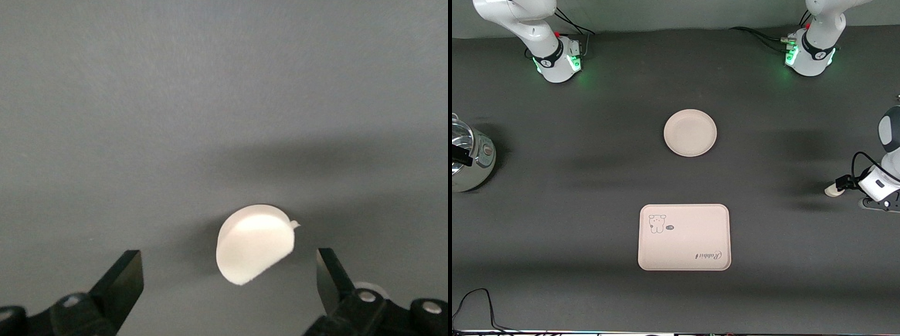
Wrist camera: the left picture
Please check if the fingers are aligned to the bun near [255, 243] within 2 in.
yep
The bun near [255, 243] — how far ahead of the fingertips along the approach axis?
6.8 cm
